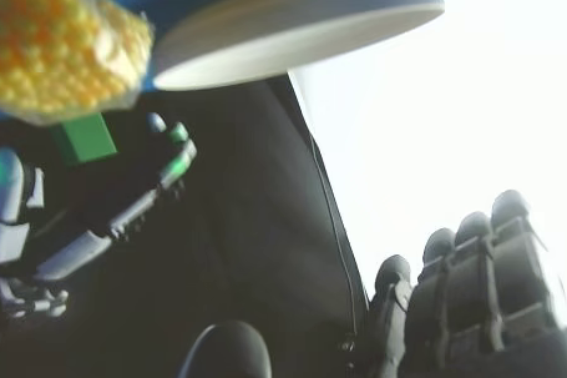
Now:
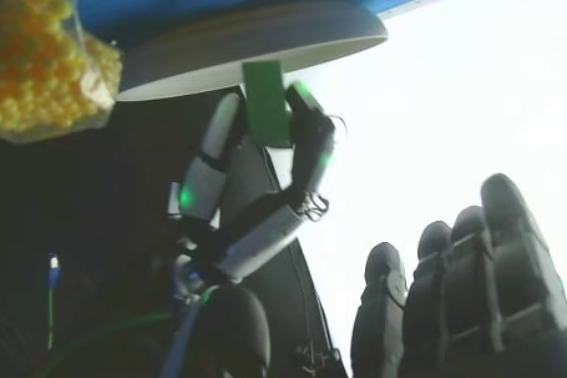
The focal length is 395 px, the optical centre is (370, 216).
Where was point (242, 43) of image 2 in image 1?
[283, 15]
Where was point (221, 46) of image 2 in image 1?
[260, 20]
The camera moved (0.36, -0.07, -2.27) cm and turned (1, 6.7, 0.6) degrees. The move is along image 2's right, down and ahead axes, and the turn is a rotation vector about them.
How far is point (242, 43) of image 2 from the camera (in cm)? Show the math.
Same point in image 1: (283, 15)
Lens distortion: small
Without the rotation = (283, 15) rotated by (-1, -6.7, -0.6) degrees = (232, 18)
Shift in y = 18 − 43 = -25 px
Pixels from centre = 18 − 216 = -198 px
Depth = (focal length × move down − pixels from centre × move ahead) ÷ shift = (395 × (-0.07) − (-198) × (-2.27)) ÷ (-25) = (-27.65 − 449.46) ÷ (-25) = -477.11 ÷ (-25) = 19.1 cm
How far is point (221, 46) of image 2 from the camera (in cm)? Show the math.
Same point in image 1: (260, 20)
Lens distortion: small
Without the rotation = (260, 20) rotated by (-1, -6.7, -0.6) degrees = (207, 22)
Shift in y = 22 − 46 = -24 px
Pixels from centre = 22 − 216 = -194 px
Depth = (focal length × move down − pixels from centre × move ahead) ÷ shift = (395 × (-0.07) − (-194) × (-2.27)) ÷ (-24) = (-27.65 − 440.38) ÷ (-24) = -468.03 ÷ (-24) = 19.5 cm
